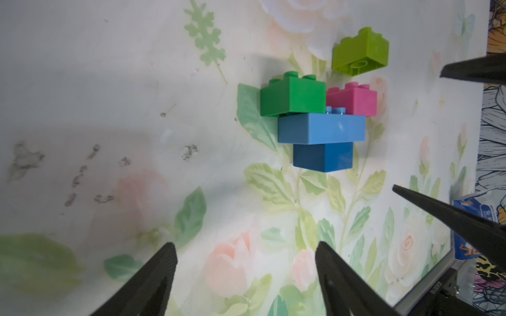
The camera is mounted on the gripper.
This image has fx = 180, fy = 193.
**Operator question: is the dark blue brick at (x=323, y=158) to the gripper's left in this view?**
no

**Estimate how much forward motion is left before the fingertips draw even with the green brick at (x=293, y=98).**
5.0 cm

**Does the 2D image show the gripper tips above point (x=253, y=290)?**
yes

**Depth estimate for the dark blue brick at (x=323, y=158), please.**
13.1 cm

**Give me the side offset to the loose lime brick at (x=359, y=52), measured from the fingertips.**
right by 9.3 cm

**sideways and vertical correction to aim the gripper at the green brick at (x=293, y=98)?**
right by 2.8 cm / up by 6.7 cm

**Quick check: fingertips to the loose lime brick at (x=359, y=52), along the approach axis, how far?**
10.4 cm

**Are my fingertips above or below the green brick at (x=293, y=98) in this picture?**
below

